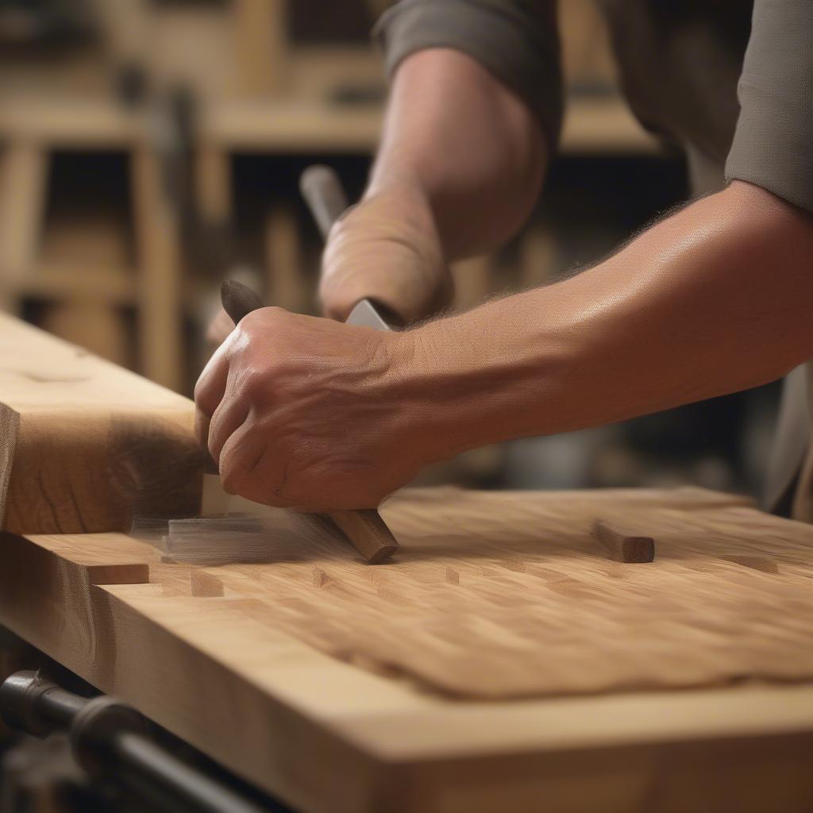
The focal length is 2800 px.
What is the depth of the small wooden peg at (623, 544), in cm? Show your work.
Edge pixels: (591, 535), (654, 557)
True size ≈ 3.1 cm
Size in the image = √((654 − 591)² + (557 − 535)²) = 67 px
Depth = focal length × true size / size in the image = 2800 × 3.1 / 67 = 129.6 cm
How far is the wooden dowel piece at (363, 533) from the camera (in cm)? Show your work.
Edge pixels: (344, 511), (388, 561)
True size ≈ 3.1 cm
Size in the image = √((388 − 344)² + (561 − 511)²) = 67 px
Depth = focal length × true size / size in the image = 2800 × 3.1 / 67 = 129.6 cm
